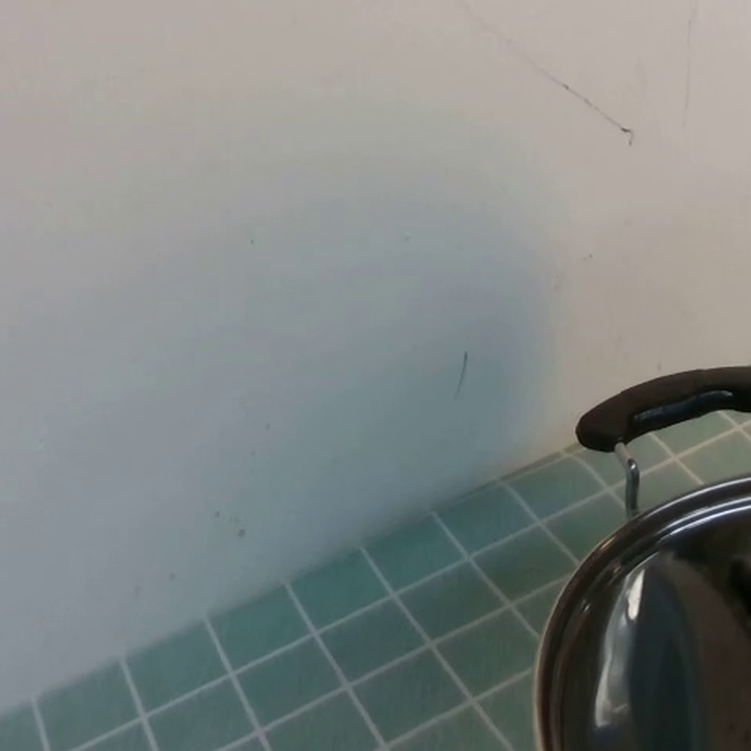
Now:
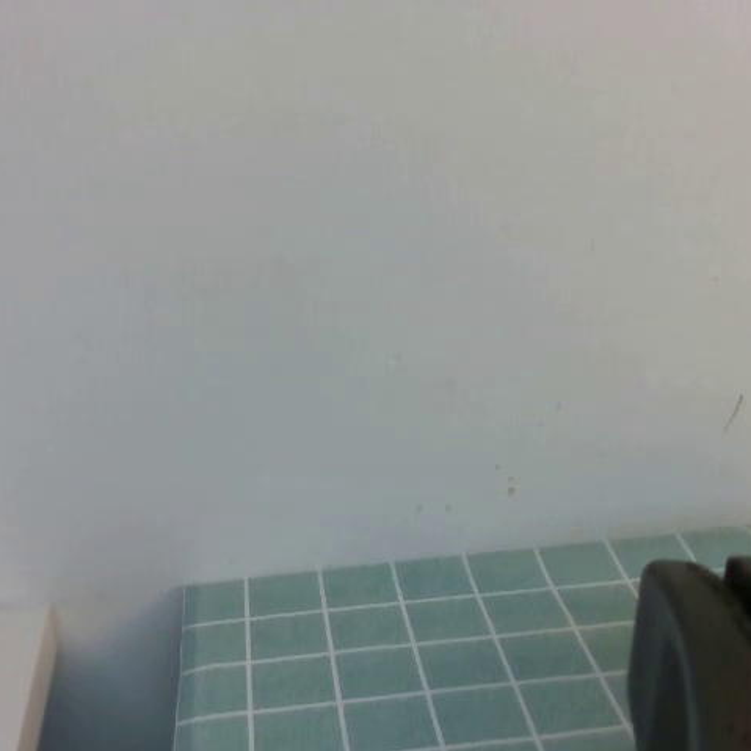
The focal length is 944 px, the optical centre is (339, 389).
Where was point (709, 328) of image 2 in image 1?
[412, 295]
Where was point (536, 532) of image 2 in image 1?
[285, 562]
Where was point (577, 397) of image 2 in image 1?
[287, 411]
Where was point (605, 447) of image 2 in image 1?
[335, 452]
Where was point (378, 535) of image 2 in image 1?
[99, 632]
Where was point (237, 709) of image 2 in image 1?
out of view
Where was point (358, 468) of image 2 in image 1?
[45, 572]
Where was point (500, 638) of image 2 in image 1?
[268, 727]
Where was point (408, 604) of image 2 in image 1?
[154, 711]
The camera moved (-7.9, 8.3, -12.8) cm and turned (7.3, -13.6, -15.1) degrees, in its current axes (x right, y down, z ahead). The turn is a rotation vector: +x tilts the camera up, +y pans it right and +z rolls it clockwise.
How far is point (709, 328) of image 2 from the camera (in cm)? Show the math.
Same point in image 1: (412, 295)
Lens distortion: small
With the camera's turn undone = (412, 295) rotated by (-7.3, 13.6, 15.1) degrees = (650, 467)
Shift in y = 467 - 328 = 139 px
Pixels from centre = 467 - 389 = 78 px
Depth = (focal length × move down - pixels from centre × move ahead) / shift = (944 × 8.3 - 78 × (-12.8)) / 139 = (7835.2 - (-998.4)) / 139 = 8833.6 / 139 = 63.6 cm
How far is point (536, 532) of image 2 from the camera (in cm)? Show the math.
Same point in image 1: (285, 562)
Lens distortion: small
With the camera's turn undone = (285, 562) rotated by (-7.3, 13.6, 15.1) degrees = (449, 700)
Shift in y = 700 - 532 = 168 px
Pixels from centre = 700 - 389 = 311 px
Depth = (focal length × move down - pixels from centre × move ahead) / shift = (944 × 8.3 - 311 × (-12.8)) / 168 = (7835.2 - (-3980.8)) / 168 = 11816 / 168 = 70.3 cm
